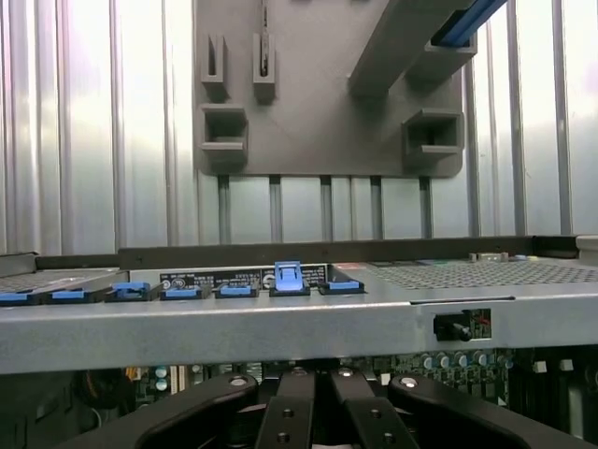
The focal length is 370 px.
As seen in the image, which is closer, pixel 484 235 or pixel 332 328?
pixel 332 328

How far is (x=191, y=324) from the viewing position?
114mm

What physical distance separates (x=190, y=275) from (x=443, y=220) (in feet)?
0.659

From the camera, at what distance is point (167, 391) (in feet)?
0.840

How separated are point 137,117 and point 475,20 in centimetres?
24.3

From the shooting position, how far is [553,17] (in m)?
0.306

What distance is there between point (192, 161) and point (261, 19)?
11.6 cm

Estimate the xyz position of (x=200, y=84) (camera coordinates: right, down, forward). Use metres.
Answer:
(-0.072, -0.105, 0.268)

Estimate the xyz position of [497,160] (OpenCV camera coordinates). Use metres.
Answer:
(0.163, -0.056, 0.299)

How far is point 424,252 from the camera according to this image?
276mm

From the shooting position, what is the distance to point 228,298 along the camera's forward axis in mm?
135

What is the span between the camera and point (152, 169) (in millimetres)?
280

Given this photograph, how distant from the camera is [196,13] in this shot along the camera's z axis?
27.9cm

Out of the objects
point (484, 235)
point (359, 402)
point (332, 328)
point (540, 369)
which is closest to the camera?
point (359, 402)

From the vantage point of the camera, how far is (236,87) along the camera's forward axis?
0.917 ft

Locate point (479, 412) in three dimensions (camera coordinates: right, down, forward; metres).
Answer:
(0.043, 0.043, 0.086)

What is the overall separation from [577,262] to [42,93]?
396mm

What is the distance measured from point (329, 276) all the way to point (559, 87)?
0.825 ft

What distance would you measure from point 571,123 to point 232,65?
0.282m

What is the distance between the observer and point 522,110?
11.88 inches

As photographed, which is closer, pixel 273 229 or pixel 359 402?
pixel 359 402

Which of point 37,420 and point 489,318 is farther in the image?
point 37,420

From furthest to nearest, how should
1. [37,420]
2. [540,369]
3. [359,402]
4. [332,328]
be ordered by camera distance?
[540,369] > [37,420] > [332,328] > [359,402]
